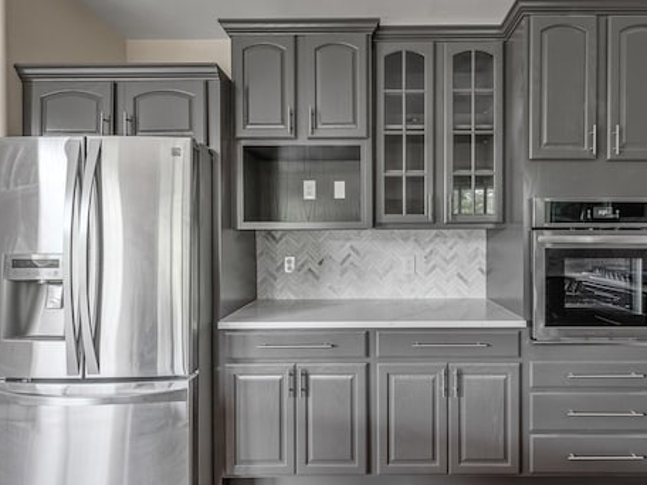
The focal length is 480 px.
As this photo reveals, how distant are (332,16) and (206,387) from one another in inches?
97.3

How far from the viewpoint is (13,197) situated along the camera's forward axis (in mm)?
2381

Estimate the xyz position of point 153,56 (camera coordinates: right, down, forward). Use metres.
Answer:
(-1.22, -1.36, 3.60)

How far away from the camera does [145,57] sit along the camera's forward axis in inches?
142

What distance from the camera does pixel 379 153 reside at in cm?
283

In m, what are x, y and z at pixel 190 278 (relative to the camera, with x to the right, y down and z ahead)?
(-0.64, 0.18, 2.39)

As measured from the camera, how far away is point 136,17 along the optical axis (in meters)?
3.27

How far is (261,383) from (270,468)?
457 mm

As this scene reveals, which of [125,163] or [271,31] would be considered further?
[271,31]

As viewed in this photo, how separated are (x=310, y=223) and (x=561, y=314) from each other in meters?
1.48

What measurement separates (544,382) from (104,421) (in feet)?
7.19

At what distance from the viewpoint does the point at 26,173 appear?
2.37m

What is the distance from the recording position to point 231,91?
2.84m

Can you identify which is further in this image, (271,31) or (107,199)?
(271,31)

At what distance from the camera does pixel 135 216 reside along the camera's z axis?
2347mm

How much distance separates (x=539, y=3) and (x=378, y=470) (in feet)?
8.57

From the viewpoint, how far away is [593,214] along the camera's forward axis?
2.39 meters

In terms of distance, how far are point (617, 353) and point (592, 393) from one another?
25 centimetres

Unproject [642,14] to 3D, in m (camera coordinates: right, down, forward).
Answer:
(1.68, -1.20, 2.36)

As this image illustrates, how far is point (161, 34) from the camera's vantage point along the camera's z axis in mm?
3504
